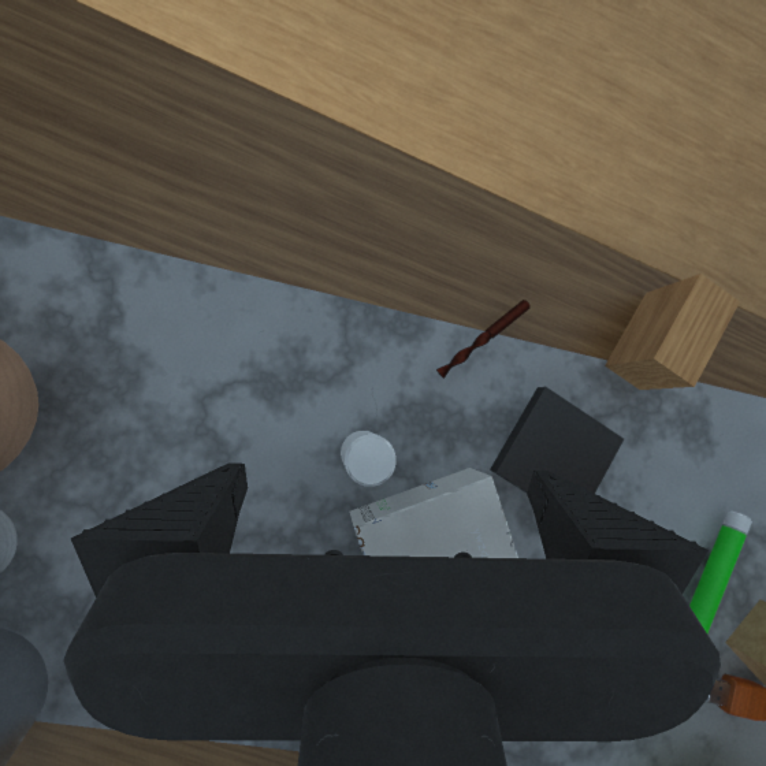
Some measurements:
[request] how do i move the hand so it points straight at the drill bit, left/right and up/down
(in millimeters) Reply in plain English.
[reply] Move 54 mm to the right and 15 mm up.
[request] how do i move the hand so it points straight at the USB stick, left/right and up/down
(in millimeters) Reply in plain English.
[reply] Move 191 mm to the right and 156 mm down.
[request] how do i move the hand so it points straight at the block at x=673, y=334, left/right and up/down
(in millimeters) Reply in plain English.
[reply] Move 141 mm to the right and 25 mm up.
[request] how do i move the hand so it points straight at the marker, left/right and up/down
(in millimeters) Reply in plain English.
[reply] Move 183 mm to the right and 97 mm down.
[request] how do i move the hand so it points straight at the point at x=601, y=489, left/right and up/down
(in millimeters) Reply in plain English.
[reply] Move 120 mm to the right and 62 mm down.
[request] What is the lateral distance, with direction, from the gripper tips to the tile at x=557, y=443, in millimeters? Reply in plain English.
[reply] Looks like 91 mm to the right.
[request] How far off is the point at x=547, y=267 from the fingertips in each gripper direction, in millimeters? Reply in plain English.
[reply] Go 93 mm to the right, 43 mm up and 126 mm forward.
